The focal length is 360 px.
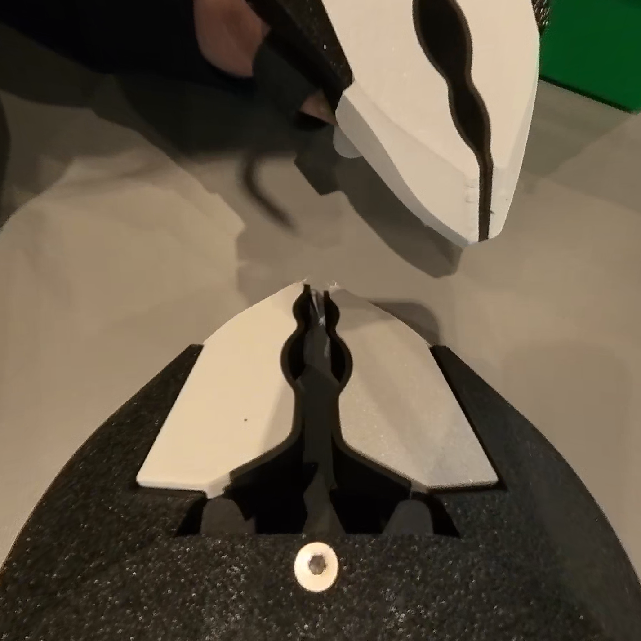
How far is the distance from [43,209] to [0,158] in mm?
36

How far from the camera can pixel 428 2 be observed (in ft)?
0.333

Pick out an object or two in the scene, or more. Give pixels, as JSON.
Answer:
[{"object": "thin dark metal screw", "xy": [322, 322]}]

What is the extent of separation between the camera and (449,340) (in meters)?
0.163

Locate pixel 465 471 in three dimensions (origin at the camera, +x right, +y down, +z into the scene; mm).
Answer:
(26, 27, 65)

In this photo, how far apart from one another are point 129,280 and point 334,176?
110 millimetres

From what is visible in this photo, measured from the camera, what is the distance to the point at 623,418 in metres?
0.161

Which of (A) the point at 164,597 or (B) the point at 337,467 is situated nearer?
(A) the point at 164,597

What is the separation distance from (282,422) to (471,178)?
8.1 centimetres

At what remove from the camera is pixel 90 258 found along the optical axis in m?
0.155

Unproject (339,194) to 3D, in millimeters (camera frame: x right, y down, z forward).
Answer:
(10, -64, 182)

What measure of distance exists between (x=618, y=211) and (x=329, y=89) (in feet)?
0.629

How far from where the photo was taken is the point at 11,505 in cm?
12.3

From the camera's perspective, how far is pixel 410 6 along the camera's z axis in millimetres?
94

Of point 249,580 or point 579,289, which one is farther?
point 579,289

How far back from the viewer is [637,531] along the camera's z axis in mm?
145

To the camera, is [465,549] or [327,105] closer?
[465,549]

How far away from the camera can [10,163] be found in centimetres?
16.5
